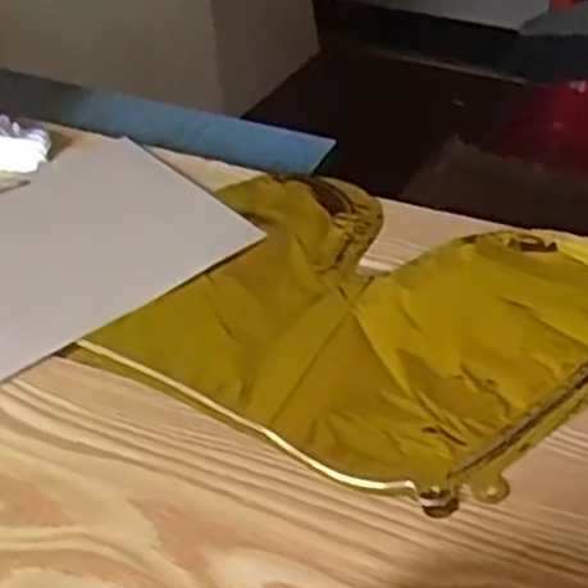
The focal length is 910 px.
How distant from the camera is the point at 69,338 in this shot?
0.51 m

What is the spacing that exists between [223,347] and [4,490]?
0.450 feet

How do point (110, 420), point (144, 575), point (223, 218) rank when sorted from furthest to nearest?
point (223, 218) → point (110, 420) → point (144, 575)

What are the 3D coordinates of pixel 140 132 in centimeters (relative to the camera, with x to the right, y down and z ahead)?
(-12.7, -13.2, 75.3)

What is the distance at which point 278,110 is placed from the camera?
2.61 meters

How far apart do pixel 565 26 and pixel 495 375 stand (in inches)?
74.07

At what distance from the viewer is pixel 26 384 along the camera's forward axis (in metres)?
0.49

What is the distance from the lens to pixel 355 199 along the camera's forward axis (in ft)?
1.95

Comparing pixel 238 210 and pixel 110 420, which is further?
pixel 238 210

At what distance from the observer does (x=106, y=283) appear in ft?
1.79

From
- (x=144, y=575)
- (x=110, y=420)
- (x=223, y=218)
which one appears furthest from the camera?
(x=223, y=218)

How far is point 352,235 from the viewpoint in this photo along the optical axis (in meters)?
0.57

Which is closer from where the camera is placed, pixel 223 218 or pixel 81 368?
pixel 81 368

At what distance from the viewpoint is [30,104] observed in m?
0.74

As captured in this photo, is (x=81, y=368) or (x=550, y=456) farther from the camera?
(x=81, y=368)

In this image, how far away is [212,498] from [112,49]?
1.37m

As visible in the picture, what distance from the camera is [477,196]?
1042 millimetres

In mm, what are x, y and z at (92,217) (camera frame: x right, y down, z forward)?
(-131, -49, 592)

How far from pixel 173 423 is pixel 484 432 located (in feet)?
0.51

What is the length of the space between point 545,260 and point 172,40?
4.162ft

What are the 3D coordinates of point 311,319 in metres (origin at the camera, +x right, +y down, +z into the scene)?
(0.010, 0.015, 0.508)

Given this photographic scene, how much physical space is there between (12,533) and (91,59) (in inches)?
53.90

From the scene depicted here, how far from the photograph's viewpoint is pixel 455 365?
0.47 meters
